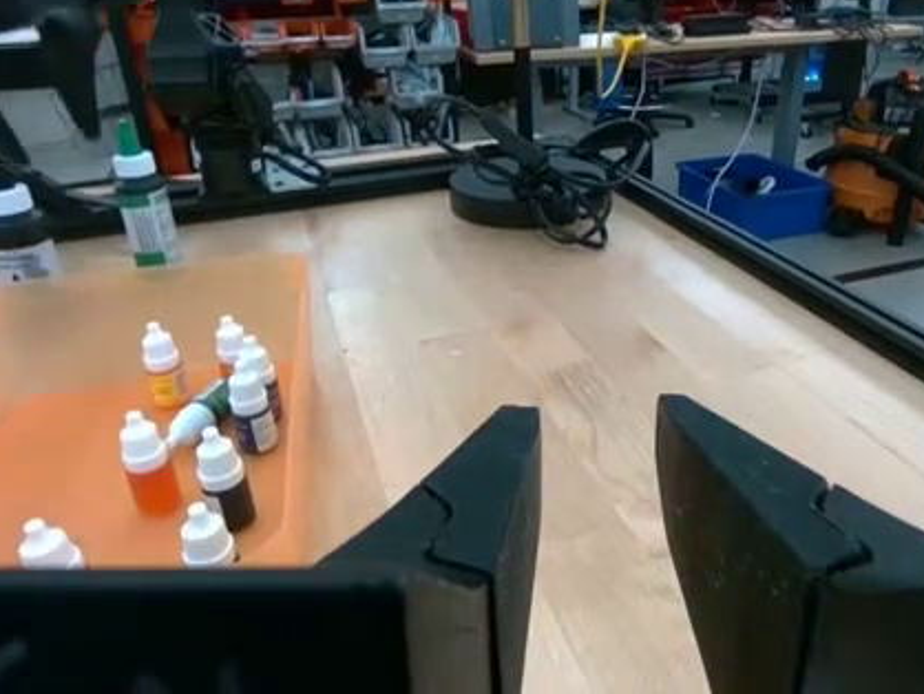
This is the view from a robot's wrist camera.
Relative to the TCP, is the tiny white-topped bottle at pixel <51, 551> off to the right?
Answer:
nope
how much up/down does the arm need to go, in the gripper's frame, to face the tiny white-topped bottle at pixel <51, 551> straight on
Answer in centimetres.
Answer:
down by 11.0cm
Would the tiny white-topped bottle at pixel <51, 551> remain out ahead of the end effector after it moves 6cm forward?
Answer:
yep
